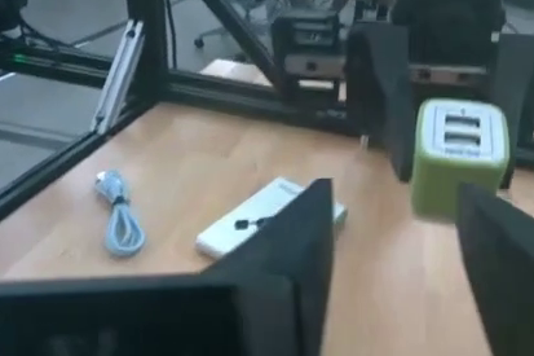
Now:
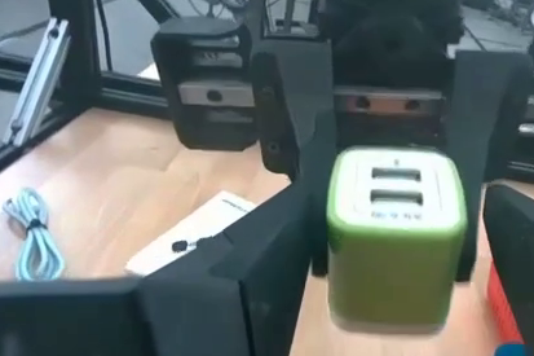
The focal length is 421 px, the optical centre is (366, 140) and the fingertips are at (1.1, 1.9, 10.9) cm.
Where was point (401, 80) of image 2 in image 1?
[455, 58]
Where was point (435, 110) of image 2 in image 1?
[480, 82]
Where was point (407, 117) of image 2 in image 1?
[459, 87]
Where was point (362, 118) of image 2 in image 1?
[424, 87]
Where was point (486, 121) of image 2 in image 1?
[520, 90]
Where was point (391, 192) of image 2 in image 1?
[458, 133]
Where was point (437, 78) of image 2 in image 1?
[483, 57]
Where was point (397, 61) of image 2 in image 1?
[454, 42]
